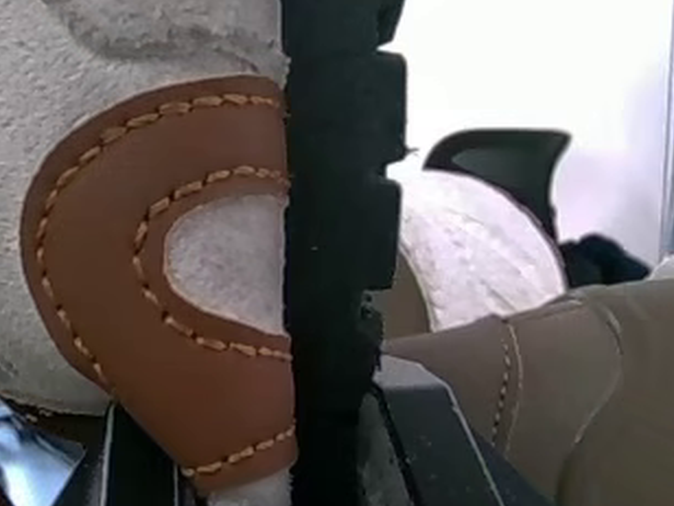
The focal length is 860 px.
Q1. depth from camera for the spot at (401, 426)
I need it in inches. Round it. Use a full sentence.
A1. The z-distance from the camera to the spot at (401, 426) is 3 inches.

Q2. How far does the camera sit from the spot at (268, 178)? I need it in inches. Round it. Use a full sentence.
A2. The spot at (268, 178) is at a depth of 3 inches.

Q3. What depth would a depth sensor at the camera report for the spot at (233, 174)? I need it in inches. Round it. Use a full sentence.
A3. The depth of the spot at (233, 174) is 3 inches.

